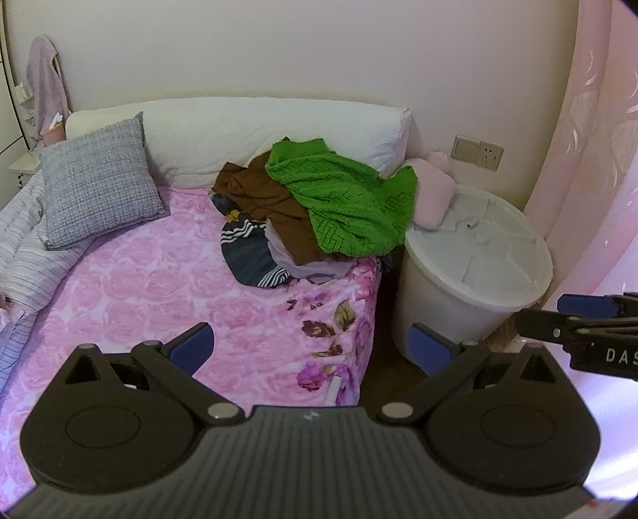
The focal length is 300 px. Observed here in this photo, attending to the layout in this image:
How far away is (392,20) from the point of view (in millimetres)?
620

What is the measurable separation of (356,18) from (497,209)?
2.405 feet

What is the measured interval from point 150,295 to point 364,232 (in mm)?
506

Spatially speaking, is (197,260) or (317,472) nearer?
(317,472)

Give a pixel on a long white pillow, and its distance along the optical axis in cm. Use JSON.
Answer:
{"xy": [247, 132], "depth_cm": 77.5}

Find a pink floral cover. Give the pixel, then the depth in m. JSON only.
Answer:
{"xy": [160, 280], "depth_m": 0.642}

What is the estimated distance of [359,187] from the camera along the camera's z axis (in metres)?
0.67

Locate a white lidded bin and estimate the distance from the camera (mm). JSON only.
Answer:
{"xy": [479, 264], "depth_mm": 701}

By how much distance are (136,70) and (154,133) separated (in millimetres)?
272

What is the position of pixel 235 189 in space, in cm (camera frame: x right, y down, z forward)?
(-18.8, -15.4, 69.4)

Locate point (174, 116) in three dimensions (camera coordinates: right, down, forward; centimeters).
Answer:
(-42.2, -41.7, 77.4)

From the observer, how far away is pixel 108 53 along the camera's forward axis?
68.0cm

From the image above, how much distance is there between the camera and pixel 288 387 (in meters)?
0.47

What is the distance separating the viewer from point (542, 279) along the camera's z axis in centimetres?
64.9

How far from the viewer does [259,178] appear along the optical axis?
0.70m

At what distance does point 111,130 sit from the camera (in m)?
0.71

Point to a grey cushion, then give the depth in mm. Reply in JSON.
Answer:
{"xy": [100, 180], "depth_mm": 674}

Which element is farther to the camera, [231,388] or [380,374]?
[380,374]

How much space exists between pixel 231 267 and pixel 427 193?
56.4 cm

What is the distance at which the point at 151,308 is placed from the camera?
58.6 centimetres

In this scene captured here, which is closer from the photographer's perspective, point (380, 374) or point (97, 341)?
point (97, 341)

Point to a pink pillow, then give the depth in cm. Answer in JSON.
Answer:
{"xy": [433, 196], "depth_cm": 79.1}

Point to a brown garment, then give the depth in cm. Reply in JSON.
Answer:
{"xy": [271, 200], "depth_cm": 67.7}
